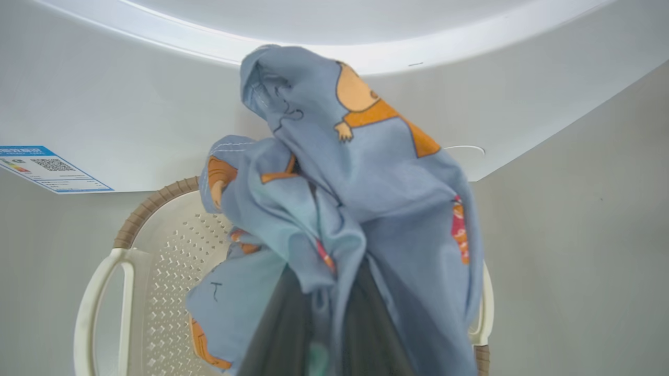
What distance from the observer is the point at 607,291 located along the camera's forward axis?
38.7 cm

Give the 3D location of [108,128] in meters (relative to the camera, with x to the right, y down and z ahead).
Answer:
(-0.174, -0.044, 0.193)

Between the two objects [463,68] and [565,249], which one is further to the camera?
[565,249]

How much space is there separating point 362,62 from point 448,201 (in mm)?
134

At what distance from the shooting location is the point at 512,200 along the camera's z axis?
0.421m

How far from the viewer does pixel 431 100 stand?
8.85 inches

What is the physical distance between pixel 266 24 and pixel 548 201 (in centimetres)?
51.5

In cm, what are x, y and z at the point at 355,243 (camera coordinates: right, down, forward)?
(0.6, 1.6, 7.0)

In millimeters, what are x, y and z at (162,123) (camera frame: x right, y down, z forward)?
(-134, -49, 199)

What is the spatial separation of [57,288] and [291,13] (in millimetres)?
376

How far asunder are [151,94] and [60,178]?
18.1cm

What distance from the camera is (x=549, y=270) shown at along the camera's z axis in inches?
15.03

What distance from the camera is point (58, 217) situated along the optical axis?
0.298m

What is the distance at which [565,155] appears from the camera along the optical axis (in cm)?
49.1

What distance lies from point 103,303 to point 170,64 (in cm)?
16.6

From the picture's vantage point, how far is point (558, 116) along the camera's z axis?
10.91 inches

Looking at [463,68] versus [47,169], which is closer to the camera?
[463,68]

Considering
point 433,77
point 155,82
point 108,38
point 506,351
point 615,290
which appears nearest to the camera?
point 108,38

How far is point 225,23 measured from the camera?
0.148 metres

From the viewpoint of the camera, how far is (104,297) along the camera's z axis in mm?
172

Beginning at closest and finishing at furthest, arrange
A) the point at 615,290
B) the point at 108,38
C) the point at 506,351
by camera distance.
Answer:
the point at 108,38 < the point at 506,351 < the point at 615,290

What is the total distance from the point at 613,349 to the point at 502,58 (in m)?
0.472
